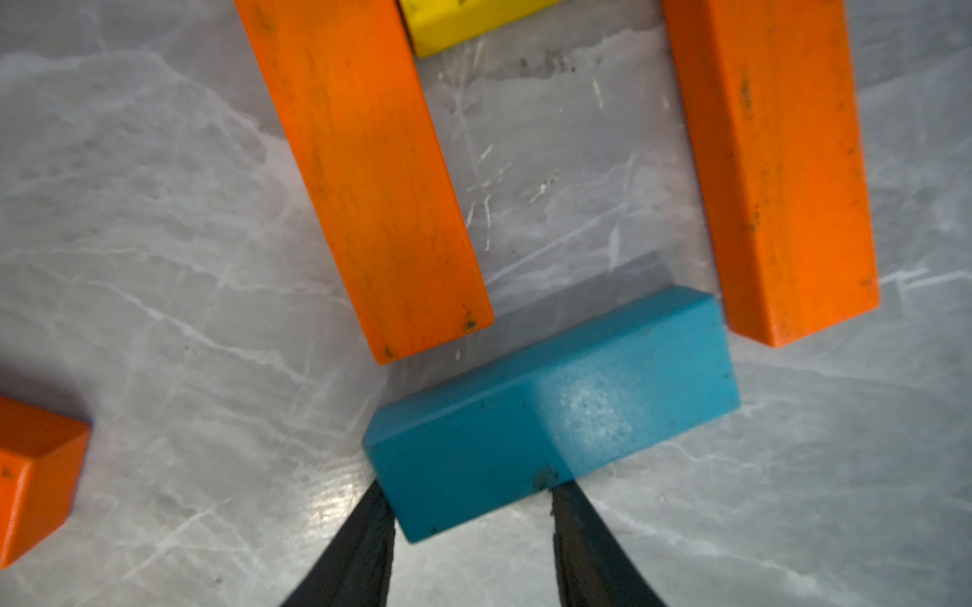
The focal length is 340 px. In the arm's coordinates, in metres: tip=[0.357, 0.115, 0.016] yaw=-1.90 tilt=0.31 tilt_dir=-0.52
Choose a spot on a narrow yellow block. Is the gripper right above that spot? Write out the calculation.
Narrow yellow block: at (443, 22)
Spot straight below the gripper: (477, 490)
Error right in the picture ≈ -0.009 m
Error up in the picture ≈ 0.107 m
Picture right, in the arm's axes = (cos(yaw), sin(yaw)) = (cos(-1.90), sin(-1.90)) = (-0.323, -0.946)
Picture up, in the arm's axes = (-sin(yaw), cos(yaw)) = (0.946, -0.323)
Move = error right × picture right + error up × picture up = -0.009 × (-0.323, -0.946) + 0.107 × (0.946, -0.323) = (0.104, -0.026) m
Target = tip + move = (0.357, 0.115) + (0.104, -0.026) = (0.461, 0.089) m
Length of the move = √(0.104² + (-0.026)²) = 0.107 m
Lined up (within 0.02 m)? 0.107 ≥ 0.02, so no
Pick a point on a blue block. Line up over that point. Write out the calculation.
Blue block: at (602, 390)
Spot straight below the gripper: (477, 490)
Error right in the picture ≈ 0.029 m
Error up in the picture ≈ 0.032 m
Picture right, in the arm's axes = (cos(yaw), sin(yaw)) = (cos(-1.90), sin(-1.90)) = (-0.323, -0.946)
Picture up, in the arm's axes = (-sin(yaw), cos(yaw)) = (0.946, -0.323)
Move = error right × picture right + error up × picture up = 0.029 × (-0.323, -0.946) + 0.032 × (0.946, -0.323) = (0.021, -0.038) m
Target = tip + move = (0.357, 0.115) + (0.021, -0.038) = (0.378, 0.077) m
Length of the move = √(0.021² + (-0.038)²) = 0.043 m
Lined up to begin with (within 0.02 m)? 0.043 ≥ 0.02, so no
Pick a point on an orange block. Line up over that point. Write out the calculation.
Orange block: at (761, 53)
Spot straight below the gripper: (477, 490)
Error right in the picture ≈ 0.060 m
Error up in the picture ≈ 0.103 m
Picture right, in the arm's axes = (cos(yaw), sin(yaw)) = (cos(-1.90), sin(-1.90)) = (-0.323, -0.946)
Picture up, in the arm's axes = (-sin(yaw), cos(yaw)) = (0.946, -0.323)
Move = error right × picture right + error up × picture up = 0.060 × (-0.323, -0.946) + 0.103 × (0.946, -0.323) = (0.078, -0.090) m
Target = tip + move = (0.357, 0.115) + (0.078, -0.090) = (0.435, 0.025) m
Length of the move = √(0.078² + (-0.090)²) = 0.119 m
Lined up to begin with (within 0.02 m)? 0.119 ≥ 0.02, so no
